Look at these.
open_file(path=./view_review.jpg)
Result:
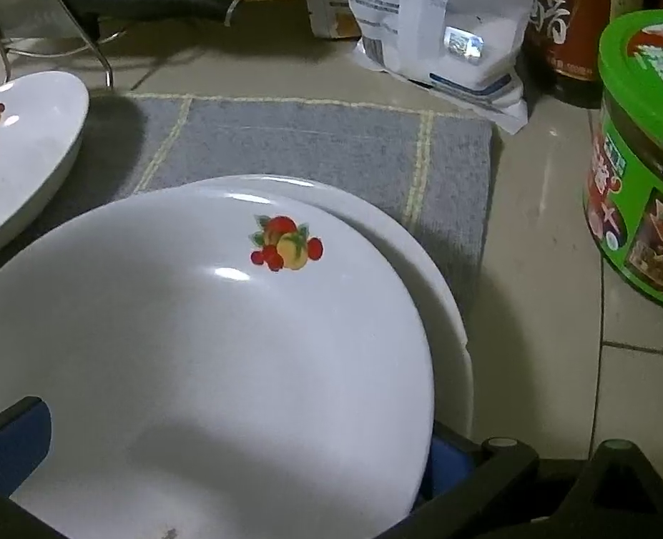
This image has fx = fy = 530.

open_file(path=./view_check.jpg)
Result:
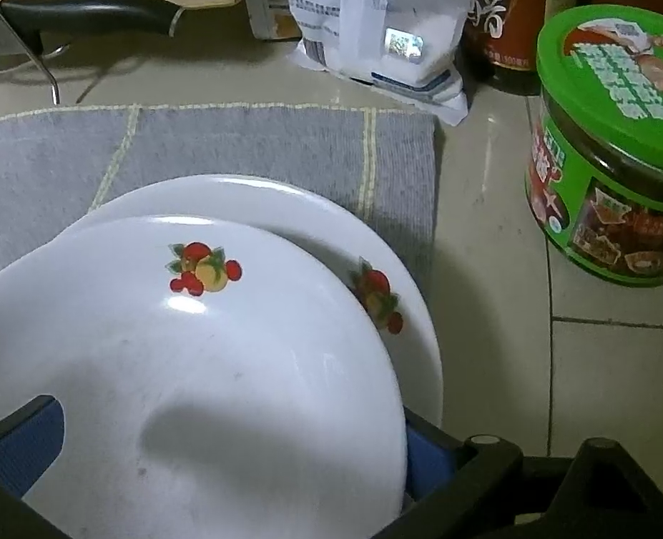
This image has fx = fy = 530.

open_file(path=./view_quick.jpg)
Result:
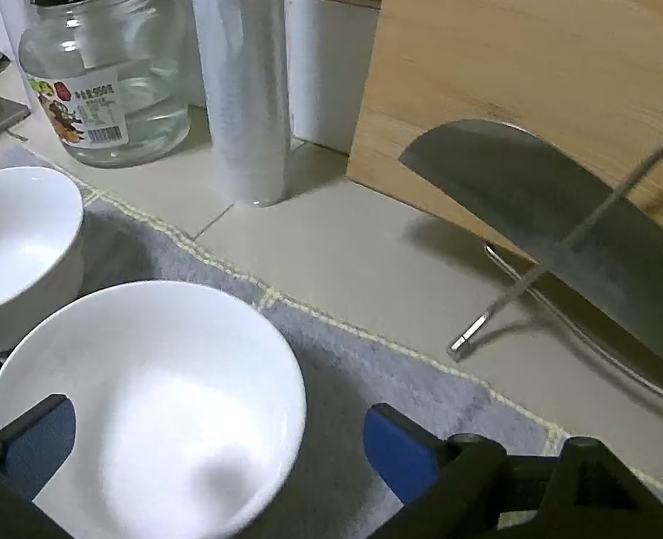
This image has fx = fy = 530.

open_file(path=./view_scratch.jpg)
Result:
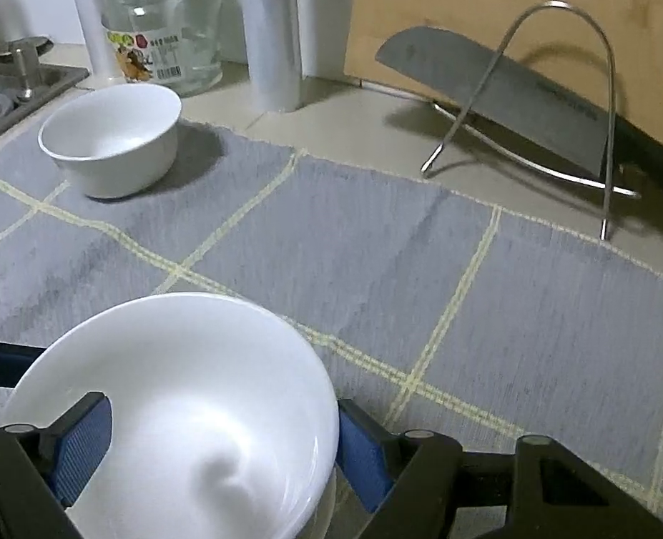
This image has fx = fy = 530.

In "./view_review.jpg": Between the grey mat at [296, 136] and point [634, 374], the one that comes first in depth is point [634, 374].
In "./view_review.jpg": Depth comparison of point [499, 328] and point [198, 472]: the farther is point [499, 328].
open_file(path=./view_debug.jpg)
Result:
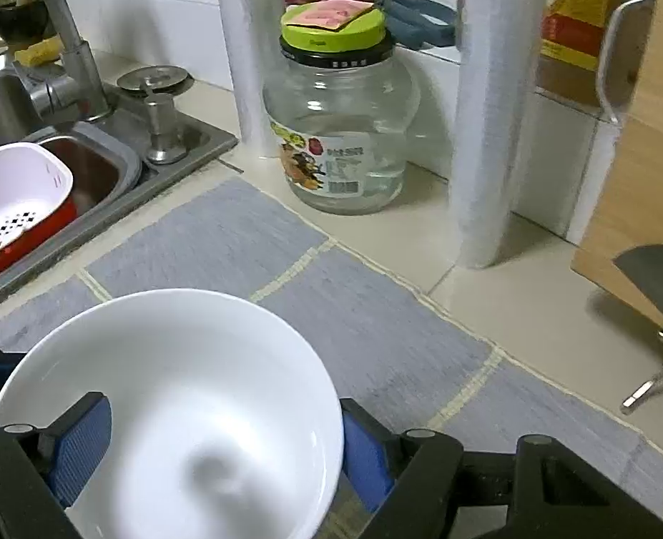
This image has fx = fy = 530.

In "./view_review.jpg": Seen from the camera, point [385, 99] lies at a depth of 27.6 centimeters.
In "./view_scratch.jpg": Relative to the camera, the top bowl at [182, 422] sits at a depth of 16.9 centimeters.
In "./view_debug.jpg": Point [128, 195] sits 42.9 centimeters from the camera.
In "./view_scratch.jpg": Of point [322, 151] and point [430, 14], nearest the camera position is point [430, 14].
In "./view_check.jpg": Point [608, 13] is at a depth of 19.1 centimeters.
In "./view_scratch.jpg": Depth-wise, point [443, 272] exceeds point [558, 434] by 7.6 centimeters.
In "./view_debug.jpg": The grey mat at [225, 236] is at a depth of 39.6 centimeters.
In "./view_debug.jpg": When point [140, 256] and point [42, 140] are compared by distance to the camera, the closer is point [140, 256].
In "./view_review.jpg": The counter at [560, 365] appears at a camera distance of 17.9 centimeters.
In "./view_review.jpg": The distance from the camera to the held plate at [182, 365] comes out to 16.7 centimeters.
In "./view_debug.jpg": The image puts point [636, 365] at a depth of 31.3 centimeters.
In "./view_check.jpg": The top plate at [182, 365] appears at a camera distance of 16.1 centimeters.
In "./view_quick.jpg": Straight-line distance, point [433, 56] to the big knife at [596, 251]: 10.0 centimeters.
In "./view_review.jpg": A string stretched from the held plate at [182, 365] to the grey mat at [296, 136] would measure 14.6 centimeters.
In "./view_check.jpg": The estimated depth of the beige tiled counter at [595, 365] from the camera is 19.2 centimeters.
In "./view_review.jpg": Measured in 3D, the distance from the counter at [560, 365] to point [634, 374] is 3.0 centimeters.
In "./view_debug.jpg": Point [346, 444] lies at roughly 12.3 centimeters from the camera.
